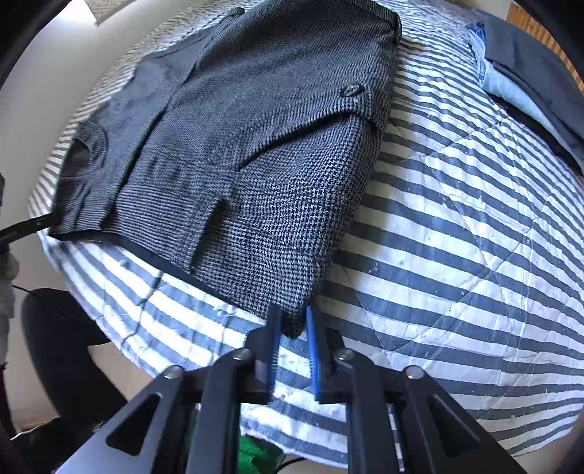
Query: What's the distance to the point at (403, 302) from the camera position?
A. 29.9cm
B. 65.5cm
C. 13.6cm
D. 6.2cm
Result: C
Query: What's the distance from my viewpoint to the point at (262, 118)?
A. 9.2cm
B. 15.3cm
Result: B
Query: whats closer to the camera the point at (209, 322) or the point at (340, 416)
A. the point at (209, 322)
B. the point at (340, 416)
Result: B
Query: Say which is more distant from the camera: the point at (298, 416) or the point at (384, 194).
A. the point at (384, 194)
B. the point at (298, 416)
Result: A
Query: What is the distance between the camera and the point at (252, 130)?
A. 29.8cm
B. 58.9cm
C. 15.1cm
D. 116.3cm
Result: C
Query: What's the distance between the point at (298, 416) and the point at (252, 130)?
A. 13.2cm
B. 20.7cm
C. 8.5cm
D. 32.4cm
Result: B
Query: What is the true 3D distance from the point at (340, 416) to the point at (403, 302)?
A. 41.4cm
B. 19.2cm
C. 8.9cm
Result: C
